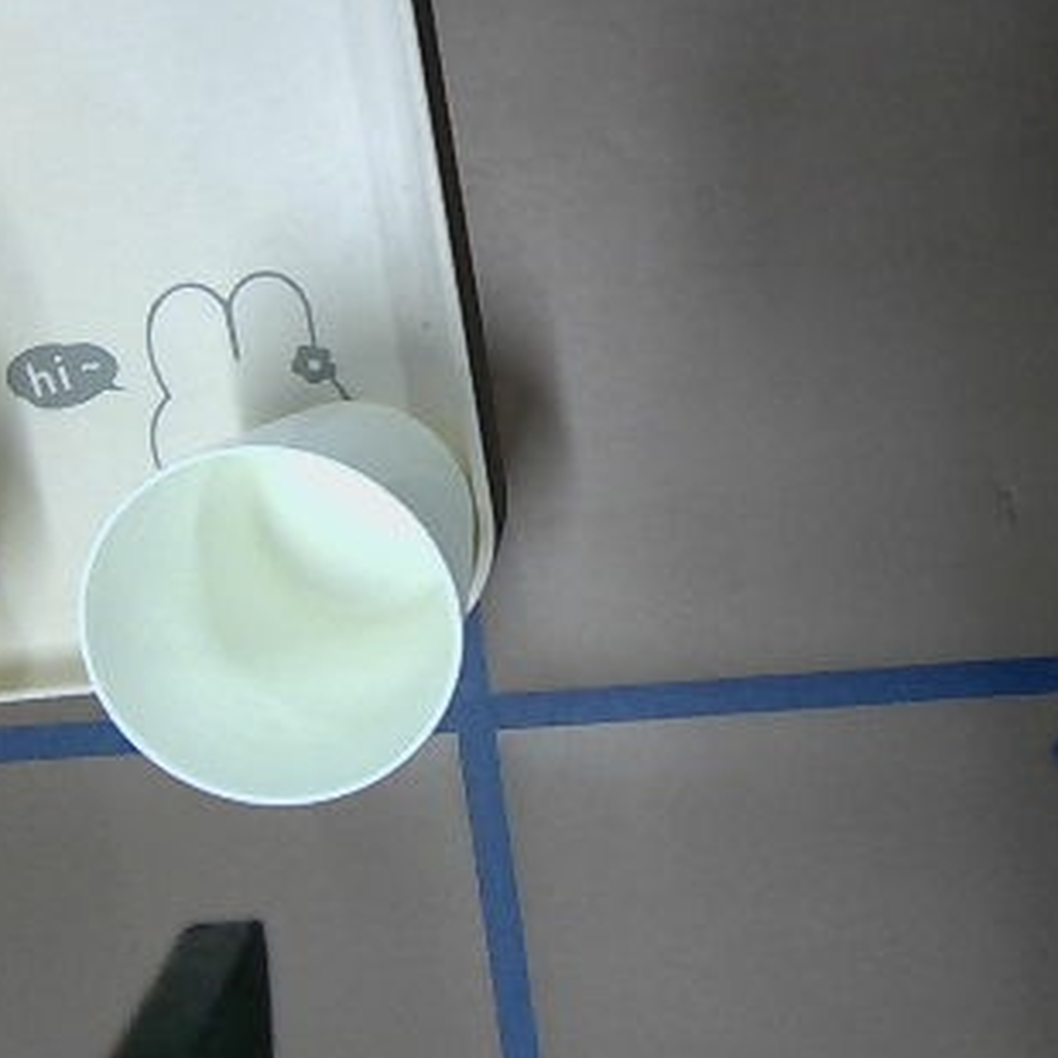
Edge to edge, how wide is the pale cup? Answer: about 7.9 cm
The pale cup — depth? Answer: about 38.0 cm
